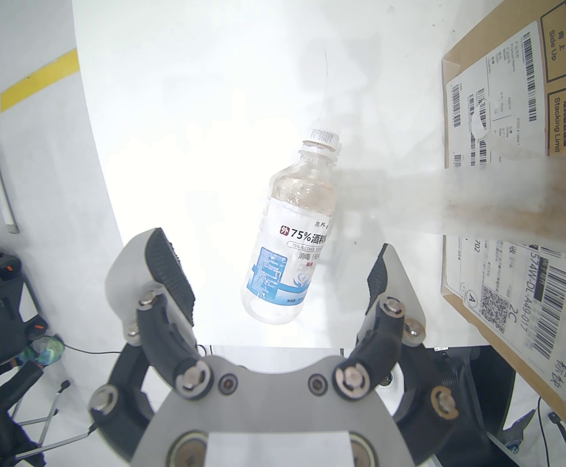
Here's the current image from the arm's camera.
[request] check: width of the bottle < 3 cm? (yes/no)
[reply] No.
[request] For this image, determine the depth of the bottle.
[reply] Approximately 17.0 cm.
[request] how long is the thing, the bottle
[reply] Approximately 17.3 cm.
